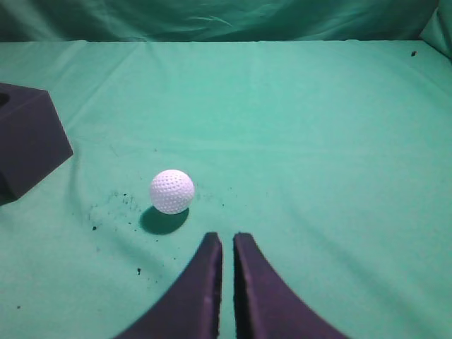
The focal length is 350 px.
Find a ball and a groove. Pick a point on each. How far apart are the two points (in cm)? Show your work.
Ball: pixel (173, 191), depth: about 29.0 cm
Groove: pixel (4, 101), depth: about 34.4 cm
Gap in the image plane: about 19.3 cm
Depth gap = 34.4 - 29.0 = 5.4 cm
Straight-line distance = sqrt(gap in the image plane^2 + depth gap^2) = sqrt(19.3^2 + 5.4^2) = 20.0 cm
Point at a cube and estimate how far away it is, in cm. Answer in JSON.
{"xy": [28, 145], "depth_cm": 33.9}
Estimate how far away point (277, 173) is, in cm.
34.7
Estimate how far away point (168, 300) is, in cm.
7.6
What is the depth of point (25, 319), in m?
0.241
